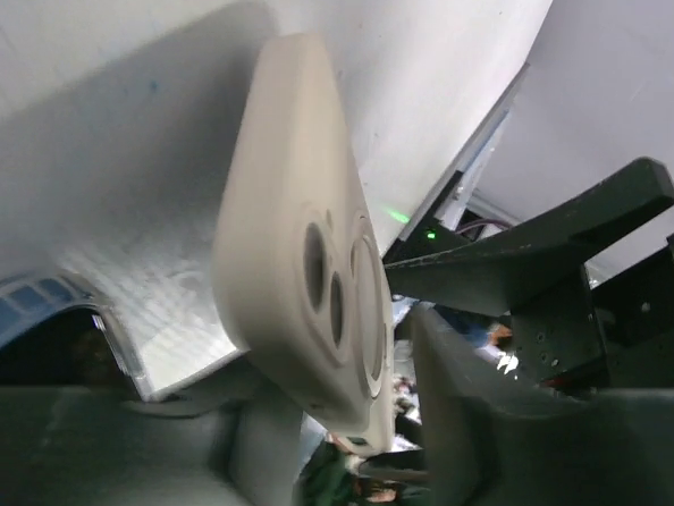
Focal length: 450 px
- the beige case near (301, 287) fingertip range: 8.6 centimetres
